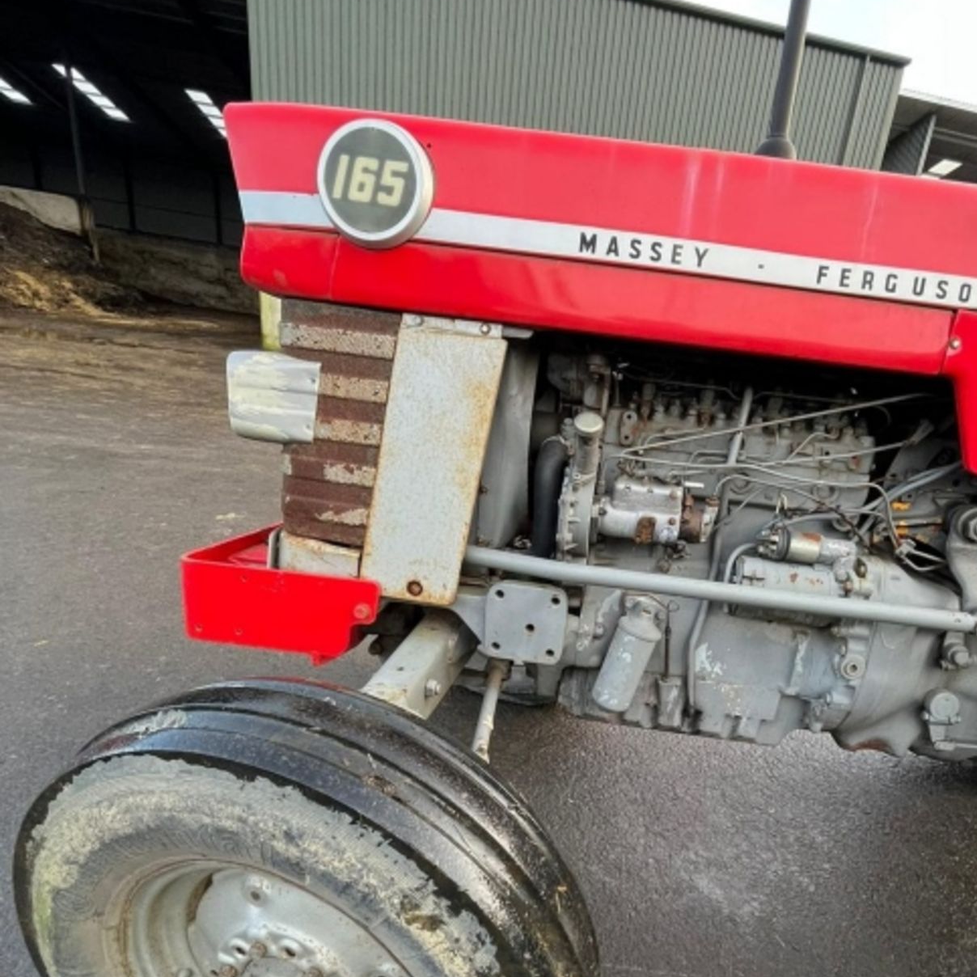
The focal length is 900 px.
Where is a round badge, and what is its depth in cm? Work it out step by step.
Pixel: (374, 182)
Endpoints: (353, 120), (396, 243)
Apparent size = √((396 - 353)² + (243 - 120)²) = 130 px
Actual size ≈ 18.0 cm
Depth = focal length · actual size / apparent size = 900 · 18.0 / 130 = 124.6 cm
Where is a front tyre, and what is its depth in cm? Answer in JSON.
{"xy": [314, 943], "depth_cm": 113.2}
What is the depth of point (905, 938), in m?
1.74
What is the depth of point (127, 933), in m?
1.16
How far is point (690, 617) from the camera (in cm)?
162.1
